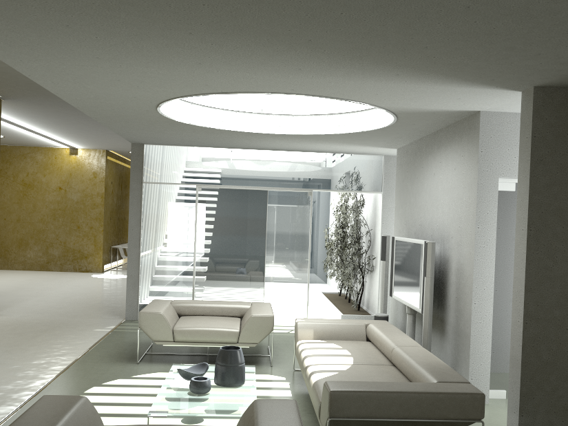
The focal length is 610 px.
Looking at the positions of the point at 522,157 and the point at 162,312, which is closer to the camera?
the point at 522,157

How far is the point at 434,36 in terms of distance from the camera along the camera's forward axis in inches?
136

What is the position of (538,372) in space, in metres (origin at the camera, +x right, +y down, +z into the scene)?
(1.92, 1.20, 4.55)

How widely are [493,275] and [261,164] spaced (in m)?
4.68

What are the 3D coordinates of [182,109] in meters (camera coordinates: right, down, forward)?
(-1.14, -1.17, 6.93)

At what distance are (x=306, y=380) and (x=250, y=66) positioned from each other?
2.54 m

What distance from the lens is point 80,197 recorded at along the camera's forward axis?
1631cm

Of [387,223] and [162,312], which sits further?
[387,223]

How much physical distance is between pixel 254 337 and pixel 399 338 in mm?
1816

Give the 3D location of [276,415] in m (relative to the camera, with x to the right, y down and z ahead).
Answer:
(-0.04, 1.09, 3.27)

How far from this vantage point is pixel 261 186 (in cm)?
940

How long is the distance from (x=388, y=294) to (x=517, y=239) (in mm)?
4977

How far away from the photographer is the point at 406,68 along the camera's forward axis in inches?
165

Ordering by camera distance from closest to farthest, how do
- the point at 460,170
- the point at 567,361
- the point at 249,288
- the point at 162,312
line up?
the point at 567,361 → the point at 460,170 → the point at 162,312 → the point at 249,288

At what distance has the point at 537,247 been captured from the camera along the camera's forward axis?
14.9 feet

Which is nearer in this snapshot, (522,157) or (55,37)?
(55,37)

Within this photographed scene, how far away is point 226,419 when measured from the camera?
4.90m

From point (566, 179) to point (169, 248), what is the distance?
6219mm

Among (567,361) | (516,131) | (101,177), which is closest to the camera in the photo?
(567,361)

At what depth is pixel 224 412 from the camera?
4.46 m

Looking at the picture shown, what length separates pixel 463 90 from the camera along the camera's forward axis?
4.80m

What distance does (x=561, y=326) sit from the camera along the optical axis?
180 inches

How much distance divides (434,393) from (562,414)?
55.0 inches
